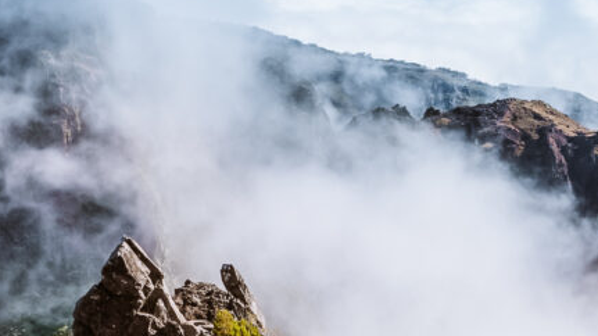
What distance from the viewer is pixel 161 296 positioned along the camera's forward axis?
21.7 meters

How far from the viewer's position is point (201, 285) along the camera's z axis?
25.7 metres

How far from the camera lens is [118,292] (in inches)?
832

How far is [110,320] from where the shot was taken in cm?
2083

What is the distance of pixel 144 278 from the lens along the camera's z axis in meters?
21.7
